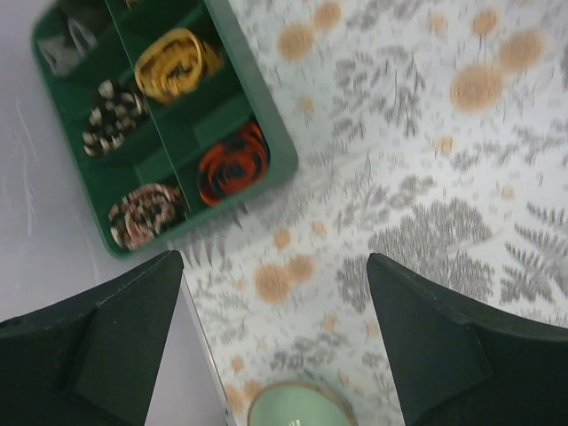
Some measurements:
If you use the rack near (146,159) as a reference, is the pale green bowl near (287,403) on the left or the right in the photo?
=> right
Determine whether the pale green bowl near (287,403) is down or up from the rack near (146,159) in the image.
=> down
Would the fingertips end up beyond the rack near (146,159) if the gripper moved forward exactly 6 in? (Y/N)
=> N
